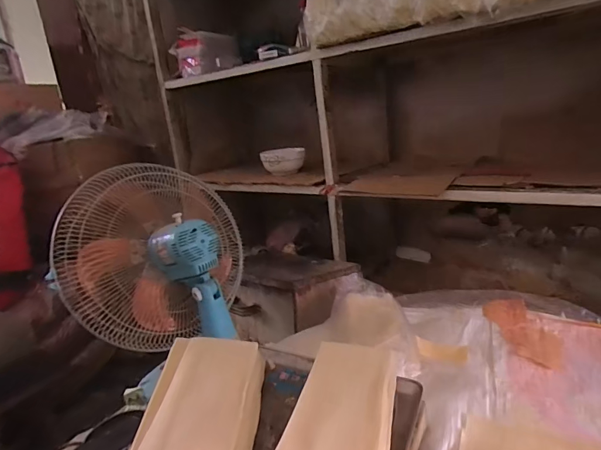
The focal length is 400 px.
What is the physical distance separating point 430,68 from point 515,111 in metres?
0.30

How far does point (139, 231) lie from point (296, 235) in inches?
34.15

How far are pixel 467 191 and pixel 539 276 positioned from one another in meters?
0.52

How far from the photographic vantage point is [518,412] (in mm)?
592

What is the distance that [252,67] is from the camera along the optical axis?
123.9 cm

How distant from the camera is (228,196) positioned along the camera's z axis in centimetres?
158.1

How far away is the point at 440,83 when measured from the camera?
4.177ft

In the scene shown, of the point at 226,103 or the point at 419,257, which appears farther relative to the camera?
the point at 226,103

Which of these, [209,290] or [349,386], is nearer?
[349,386]

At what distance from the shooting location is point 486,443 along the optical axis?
0.57 meters

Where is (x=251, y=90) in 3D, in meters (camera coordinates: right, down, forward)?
(-0.195, -0.540, 1.609)

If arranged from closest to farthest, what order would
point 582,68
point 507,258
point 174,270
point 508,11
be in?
point 508,11 < point 174,270 < point 582,68 < point 507,258

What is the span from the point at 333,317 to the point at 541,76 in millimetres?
911

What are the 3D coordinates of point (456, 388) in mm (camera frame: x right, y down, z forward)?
(261, 274, 646)

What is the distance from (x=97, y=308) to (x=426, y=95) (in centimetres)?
113.5

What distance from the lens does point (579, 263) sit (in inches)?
43.17

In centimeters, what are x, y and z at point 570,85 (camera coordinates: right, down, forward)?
(74.1, -38.5, 104.4)

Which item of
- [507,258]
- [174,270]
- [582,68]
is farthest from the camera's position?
[507,258]

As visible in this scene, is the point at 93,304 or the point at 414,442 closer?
the point at 414,442

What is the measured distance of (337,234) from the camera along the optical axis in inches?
46.93

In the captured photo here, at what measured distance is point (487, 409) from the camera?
0.61 meters

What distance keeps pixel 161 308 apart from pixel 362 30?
783 mm

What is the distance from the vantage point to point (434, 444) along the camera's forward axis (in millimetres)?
586
